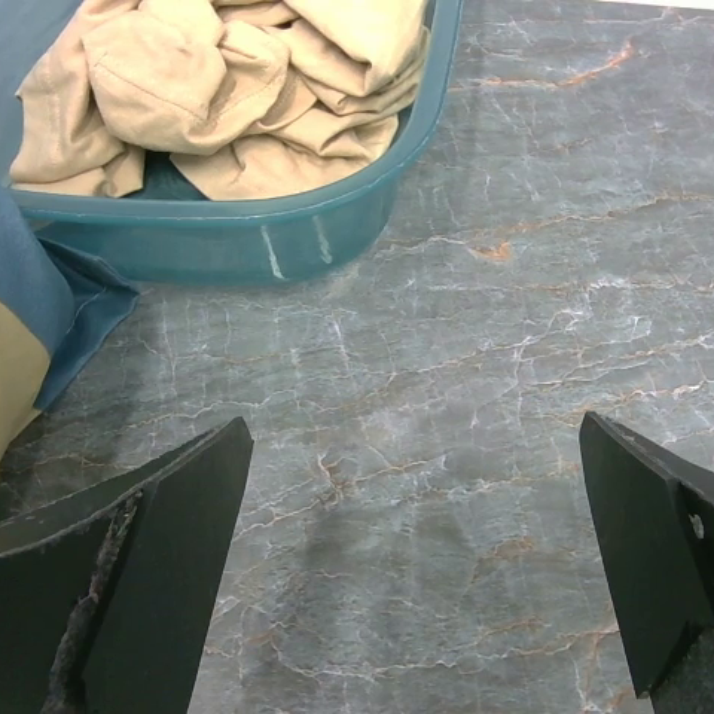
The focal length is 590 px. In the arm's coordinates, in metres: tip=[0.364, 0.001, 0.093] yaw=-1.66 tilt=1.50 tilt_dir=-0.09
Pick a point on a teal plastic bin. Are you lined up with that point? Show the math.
Teal plastic bin: pixel (165, 234)
Where the gripper would land, going straight down: (415, 538)
Offset right in the picture ≈ -0.094 m
Offset up in the picture ≈ 0.095 m
Picture right, in the arm's axes = (cos(yaw), sin(yaw)) = (cos(-1.66), sin(-1.66)) = (-0.089, -0.996)
Picture up, in the arm's axes = (-sin(yaw), cos(yaw)) = (0.996, -0.089)
Move = offset right × picture right + offset up × picture up = -0.094 × (-0.089, -0.996) + 0.095 × (0.996, -0.089) = (0.103, 0.085) m
New position = tip + move = (0.364, 0.001) + (0.103, 0.085) = (0.467, 0.086) m
Distance to move = √(0.103² + 0.085²) = 0.134 m
Lined up (within 0.02 m)? 0.134 ≥ 0.02, so no
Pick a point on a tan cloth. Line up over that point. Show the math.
Tan cloth: pixel (70, 155)
Where the gripper would land, going straight down: (415, 538)
Offset right in the picture ≈ -0.173 m
Offset up in the picture ≈ 0.180 m
Picture right, in the arm's axes = (cos(yaw), sin(yaw)) = (cos(-1.66), sin(-1.66)) = (-0.089, -0.996)
Picture up, in the arm's axes = (-sin(yaw), cos(yaw)) = (0.996, -0.089)
Move = offset right × picture right + offset up × picture up = -0.173 × (-0.089, -0.996) + 0.180 × (0.996, -0.089) = (0.195, 0.156) m
New position = tip + move = (0.364, 0.001) + (0.195, 0.156) = (0.559, 0.157) m
Distance to move = √(0.195² + 0.156²) = 0.250 m
Lined up before moving (within 0.02 m)? 0.250 ≥ 0.02, so no
